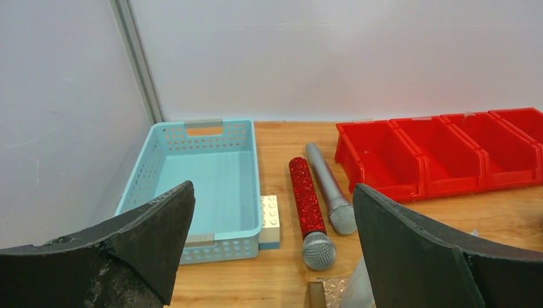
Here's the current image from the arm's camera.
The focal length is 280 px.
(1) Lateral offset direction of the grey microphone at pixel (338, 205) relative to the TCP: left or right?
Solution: right
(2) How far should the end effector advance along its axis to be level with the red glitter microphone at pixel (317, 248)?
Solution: 6.6 centimeters
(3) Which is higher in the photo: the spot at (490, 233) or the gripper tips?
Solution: the gripper tips
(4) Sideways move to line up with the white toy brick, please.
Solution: left 0.8 centimeters
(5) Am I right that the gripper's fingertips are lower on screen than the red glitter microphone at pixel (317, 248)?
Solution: no
